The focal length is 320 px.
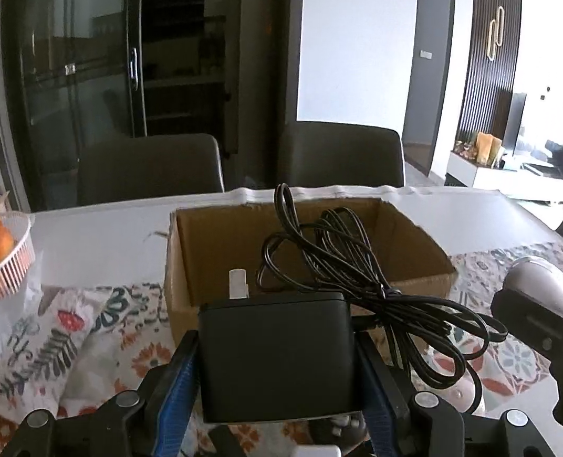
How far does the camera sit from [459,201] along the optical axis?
75.2 centimetres

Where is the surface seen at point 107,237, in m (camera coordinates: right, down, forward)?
(-0.323, 0.011, 0.538)

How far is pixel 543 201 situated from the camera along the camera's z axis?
2.646 m

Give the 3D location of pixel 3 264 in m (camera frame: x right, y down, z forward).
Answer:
(-0.407, 0.042, 0.340)

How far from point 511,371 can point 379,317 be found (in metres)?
0.369

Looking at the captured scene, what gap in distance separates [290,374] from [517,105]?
3560 millimetres

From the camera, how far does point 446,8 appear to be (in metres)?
2.438

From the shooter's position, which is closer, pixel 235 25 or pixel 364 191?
pixel 364 191

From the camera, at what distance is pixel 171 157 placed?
0.712 metres

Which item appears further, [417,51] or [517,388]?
[417,51]

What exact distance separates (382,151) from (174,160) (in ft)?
1.949

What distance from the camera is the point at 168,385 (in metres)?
0.076

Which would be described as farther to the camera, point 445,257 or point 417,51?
point 417,51

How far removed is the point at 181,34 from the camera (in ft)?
8.111

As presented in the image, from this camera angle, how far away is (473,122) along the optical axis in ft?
8.218

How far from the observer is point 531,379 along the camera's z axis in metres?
0.297

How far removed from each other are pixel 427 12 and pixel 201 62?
99.99 inches
